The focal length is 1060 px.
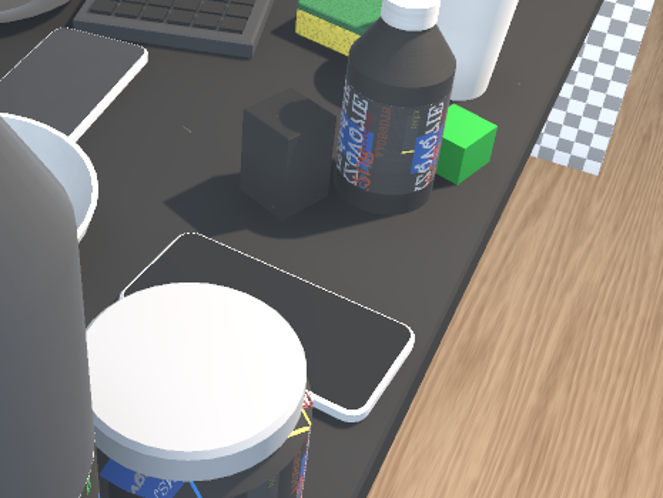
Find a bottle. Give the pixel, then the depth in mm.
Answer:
[395,104], 572 mm

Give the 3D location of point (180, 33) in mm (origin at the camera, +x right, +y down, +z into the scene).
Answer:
(-105, -150, 731)

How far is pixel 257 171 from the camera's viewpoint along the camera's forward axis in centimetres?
60.6

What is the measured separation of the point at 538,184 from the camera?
2.10 meters

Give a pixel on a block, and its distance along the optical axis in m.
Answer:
[464, 144], 0.636 m

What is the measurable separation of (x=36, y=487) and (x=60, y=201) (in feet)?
0.23

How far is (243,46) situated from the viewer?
73.0cm

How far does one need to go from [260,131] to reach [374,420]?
0.18 m

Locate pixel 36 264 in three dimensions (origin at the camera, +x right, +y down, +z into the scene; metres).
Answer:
(-0.063, 0.003, 0.223)

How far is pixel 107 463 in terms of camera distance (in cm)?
34.8

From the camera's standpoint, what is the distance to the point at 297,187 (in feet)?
1.98

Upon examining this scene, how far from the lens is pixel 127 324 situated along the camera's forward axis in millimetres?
372

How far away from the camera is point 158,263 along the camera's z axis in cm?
56.3

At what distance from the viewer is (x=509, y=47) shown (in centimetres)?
77.7
